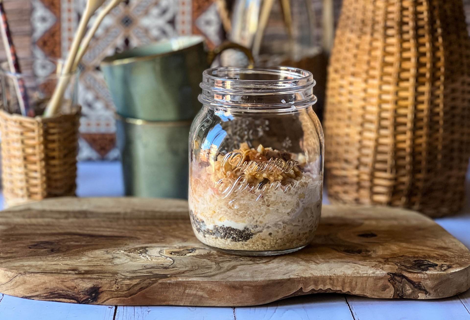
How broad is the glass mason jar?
9.8 centimetres
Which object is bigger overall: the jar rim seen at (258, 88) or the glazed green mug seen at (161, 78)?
The glazed green mug
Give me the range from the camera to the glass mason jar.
58.1 centimetres
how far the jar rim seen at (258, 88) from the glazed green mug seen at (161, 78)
14.5 centimetres
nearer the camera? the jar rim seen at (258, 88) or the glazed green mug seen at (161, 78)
The jar rim
